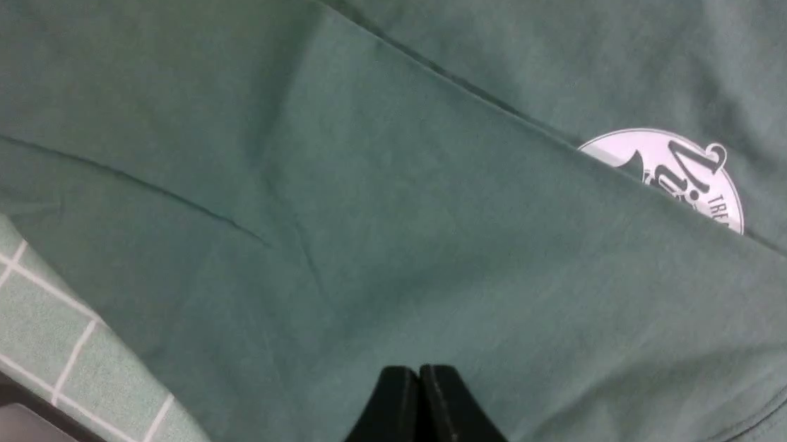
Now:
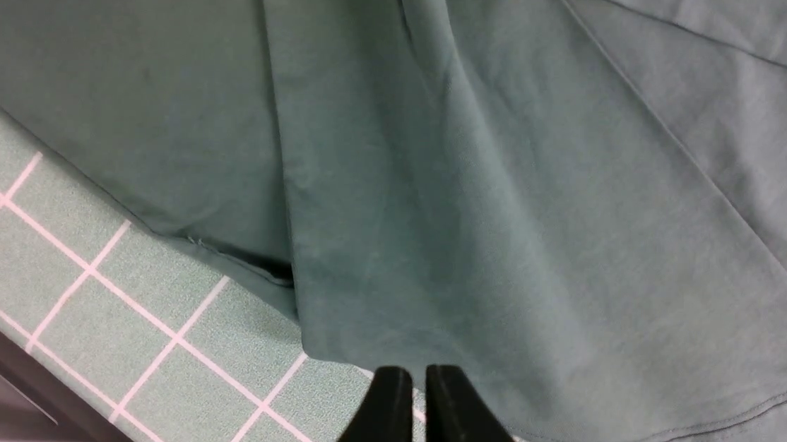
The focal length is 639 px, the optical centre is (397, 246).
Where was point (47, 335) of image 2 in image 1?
[68, 386]
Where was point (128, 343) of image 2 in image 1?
[142, 383]
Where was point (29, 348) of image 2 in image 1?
[54, 401]
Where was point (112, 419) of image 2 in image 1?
out of view
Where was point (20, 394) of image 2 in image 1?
out of view
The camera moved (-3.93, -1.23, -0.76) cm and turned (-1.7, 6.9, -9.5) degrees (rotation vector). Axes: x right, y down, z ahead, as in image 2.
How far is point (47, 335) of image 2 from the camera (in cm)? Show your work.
Same point in image 1: (68, 386)
Lens distortion: small
Without the rotation = (68, 386) rotated by (1.7, -6.9, 9.5) degrees = (-53, 309)
Disparity in x = -53 - 47 = -100 px
Pixels from centre = -53 - 397 = -450 px
Depth = (focal length · move right - pixels from centre · move ahead) / disparity = (639 · (-3.93) - (-450) · (-0.76)) / (-100) = (-2511.27 - 342) / (-100) = -2853.27 / (-100) = 28.5 cm
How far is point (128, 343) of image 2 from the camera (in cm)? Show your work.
Same point in image 1: (142, 383)
Lens distortion: small
Without the rotation = (142, 383) rotated by (1.7, -6.9, 9.5) degrees = (31, 318)
Disparity in x = 31 - 128 = -97 px
Pixels from centre = 31 - 397 = -366 px
Depth = (focal length · move right - pixels from centre · move ahead) / disparity = (639 · (-3.93) - (-366) · (-0.76)) / (-97) = (-2511.27 - 278.16) / (-97) = -2789.43 / (-97) = 28.8 cm
